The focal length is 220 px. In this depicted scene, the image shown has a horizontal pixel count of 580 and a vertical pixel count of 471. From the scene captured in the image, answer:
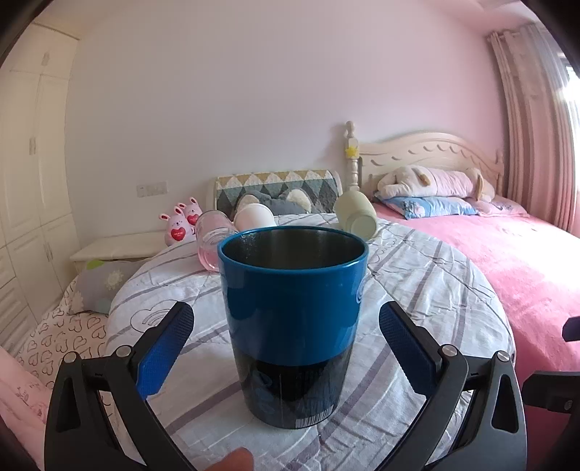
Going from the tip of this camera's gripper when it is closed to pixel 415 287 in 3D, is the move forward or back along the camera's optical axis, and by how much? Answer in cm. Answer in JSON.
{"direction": "forward", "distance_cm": 9.5}

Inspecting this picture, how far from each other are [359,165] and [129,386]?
4.715 feet

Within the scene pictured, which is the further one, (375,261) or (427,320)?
(375,261)

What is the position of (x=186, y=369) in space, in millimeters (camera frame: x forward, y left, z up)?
(141, 77, -102)

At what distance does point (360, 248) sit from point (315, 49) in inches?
60.99

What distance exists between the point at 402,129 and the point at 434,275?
1.424m

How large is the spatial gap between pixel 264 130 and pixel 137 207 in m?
1.017

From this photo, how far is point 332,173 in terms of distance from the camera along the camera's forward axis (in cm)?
124.8

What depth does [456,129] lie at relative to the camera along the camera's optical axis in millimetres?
1242

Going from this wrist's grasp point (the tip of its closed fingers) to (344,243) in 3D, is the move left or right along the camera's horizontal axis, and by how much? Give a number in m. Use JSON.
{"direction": "right", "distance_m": 0.029}

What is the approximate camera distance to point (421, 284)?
0.744 ft

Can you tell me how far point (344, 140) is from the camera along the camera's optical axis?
1268 mm

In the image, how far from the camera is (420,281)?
236 mm

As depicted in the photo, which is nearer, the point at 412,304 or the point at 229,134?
the point at 412,304

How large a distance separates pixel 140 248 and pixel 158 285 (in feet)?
3.552

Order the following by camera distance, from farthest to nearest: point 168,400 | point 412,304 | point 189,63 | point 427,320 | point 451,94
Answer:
point 451,94 > point 189,63 > point 412,304 > point 427,320 > point 168,400

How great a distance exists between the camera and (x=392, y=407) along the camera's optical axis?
0.334ft

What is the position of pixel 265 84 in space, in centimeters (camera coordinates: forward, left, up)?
(112.5, 11.9, 94.1)

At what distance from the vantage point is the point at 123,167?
1.219 metres

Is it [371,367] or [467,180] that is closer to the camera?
[371,367]

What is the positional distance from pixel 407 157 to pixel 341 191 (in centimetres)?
59.4

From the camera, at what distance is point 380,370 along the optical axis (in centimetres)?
13.3

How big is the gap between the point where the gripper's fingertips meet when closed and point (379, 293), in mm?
145

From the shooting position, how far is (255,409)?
10.0 centimetres

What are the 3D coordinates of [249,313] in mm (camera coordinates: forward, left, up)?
(78, 13, -28)

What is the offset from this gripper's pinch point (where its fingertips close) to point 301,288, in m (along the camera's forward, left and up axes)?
(-0.060, -0.006, 0.019)

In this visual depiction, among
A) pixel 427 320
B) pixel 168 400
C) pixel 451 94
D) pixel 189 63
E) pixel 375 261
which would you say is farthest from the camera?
pixel 451 94
